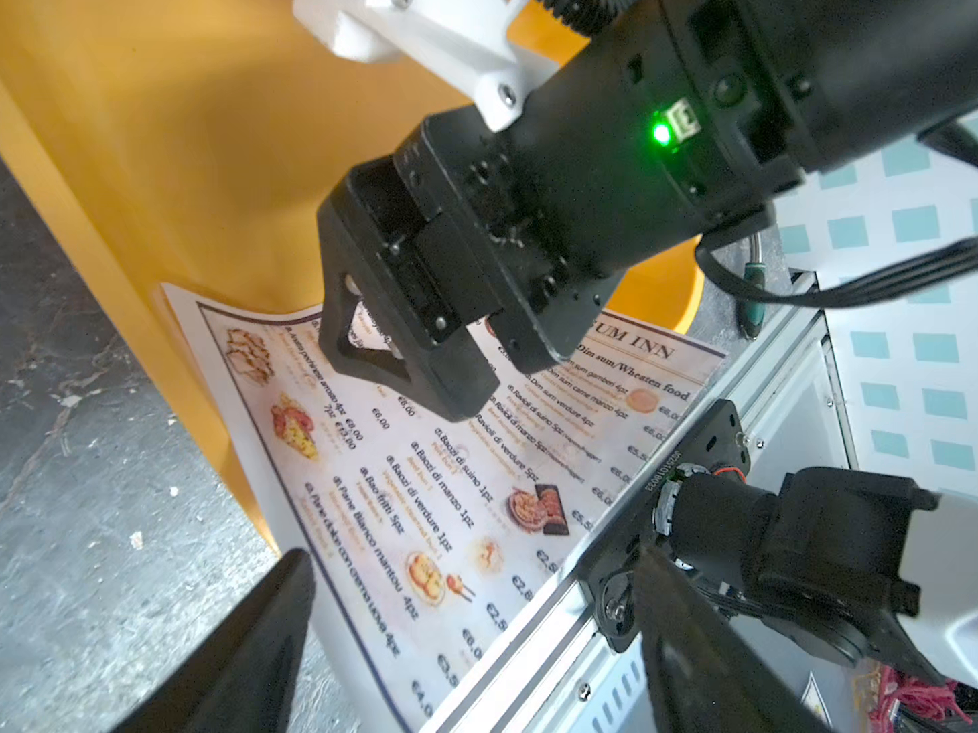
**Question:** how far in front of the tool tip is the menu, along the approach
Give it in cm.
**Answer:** Approx. 4.2 centimetres.

